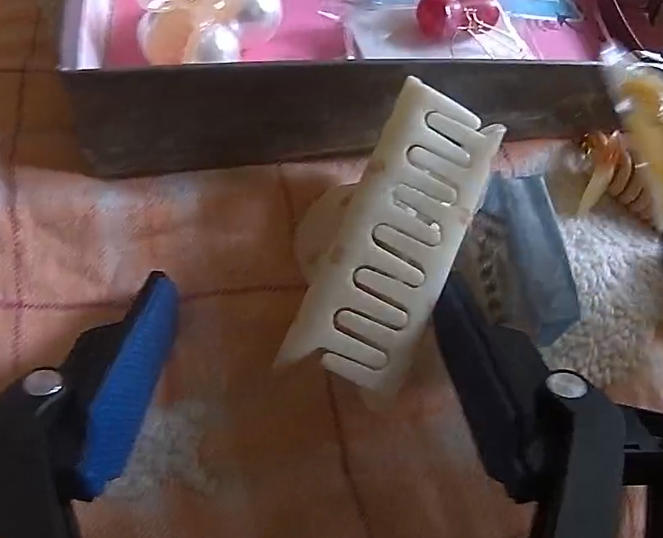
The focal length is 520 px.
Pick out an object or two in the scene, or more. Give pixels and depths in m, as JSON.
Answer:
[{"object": "shallow grey box", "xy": [153, 128], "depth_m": 0.118}, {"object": "pearl flower clip", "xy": [203, 11], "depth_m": 0.134}, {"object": "bluish packet", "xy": [538, 261], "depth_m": 0.120}, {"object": "white comb-shaped hair clip", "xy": [404, 236], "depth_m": 0.106}]

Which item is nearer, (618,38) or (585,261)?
(585,261)

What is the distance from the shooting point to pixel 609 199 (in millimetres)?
171

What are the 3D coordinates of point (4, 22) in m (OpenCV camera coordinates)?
(-0.125, -0.087, 0.150)

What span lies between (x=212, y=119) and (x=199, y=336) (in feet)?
0.175

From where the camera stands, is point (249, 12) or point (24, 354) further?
point (249, 12)

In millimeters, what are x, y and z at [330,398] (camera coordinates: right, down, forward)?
(0, 32, 124)

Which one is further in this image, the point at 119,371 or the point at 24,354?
the point at 24,354

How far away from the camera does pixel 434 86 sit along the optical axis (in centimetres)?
12.8

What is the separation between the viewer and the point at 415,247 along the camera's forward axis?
0.106 m

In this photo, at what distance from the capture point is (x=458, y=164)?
10.6 cm

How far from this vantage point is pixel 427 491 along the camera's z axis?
0.390 ft

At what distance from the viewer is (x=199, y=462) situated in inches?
4.44

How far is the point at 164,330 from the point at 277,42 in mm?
107

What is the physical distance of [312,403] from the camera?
0.123 metres

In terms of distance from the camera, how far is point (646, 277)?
0.519ft

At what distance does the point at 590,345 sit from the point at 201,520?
0.116 metres

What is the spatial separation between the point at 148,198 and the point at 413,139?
0.072m
